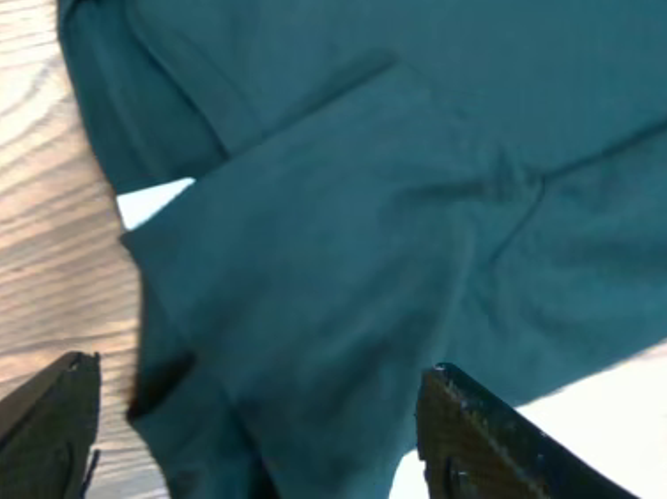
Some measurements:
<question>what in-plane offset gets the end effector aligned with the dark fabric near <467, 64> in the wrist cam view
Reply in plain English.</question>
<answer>Before approaching the dark fabric near <467, 64>, the arm must first move 9.4 centimeters right and 0.4 centimeters up.</answer>
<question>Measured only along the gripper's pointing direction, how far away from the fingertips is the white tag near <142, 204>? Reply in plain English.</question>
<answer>For the fingertips to be even with the white tag near <142, 204>, the arm must advance 14.7 centimeters.</answer>
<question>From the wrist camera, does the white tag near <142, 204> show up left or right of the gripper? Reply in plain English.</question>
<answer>For alignment with the white tag near <142, 204>, the direction of travel is left.</answer>
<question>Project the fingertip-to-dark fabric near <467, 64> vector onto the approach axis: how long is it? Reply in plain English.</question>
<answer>The remaining forward travel before the fingers are even with the dark fabric near <467, 64> is 19.1 centimeters.</answer>
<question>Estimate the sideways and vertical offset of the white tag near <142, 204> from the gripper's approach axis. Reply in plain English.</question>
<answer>To center the white tag near <142, 204> on the tool axis, the gripper moves 5.2 centimeters left and 4.5 centimeters down.</answer>
